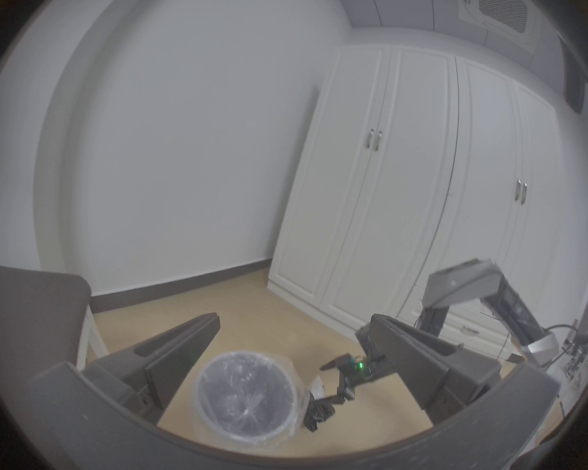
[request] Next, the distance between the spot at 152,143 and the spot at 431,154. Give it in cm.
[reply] 117.6
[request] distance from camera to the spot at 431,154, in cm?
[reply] 58.8
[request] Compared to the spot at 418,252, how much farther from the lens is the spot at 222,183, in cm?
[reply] 14.6
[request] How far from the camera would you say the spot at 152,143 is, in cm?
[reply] 45.8
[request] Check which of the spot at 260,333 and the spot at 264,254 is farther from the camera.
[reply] spot at 264,254
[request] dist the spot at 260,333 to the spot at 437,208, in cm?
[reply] 101.1
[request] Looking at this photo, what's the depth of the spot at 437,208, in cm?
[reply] 59.8
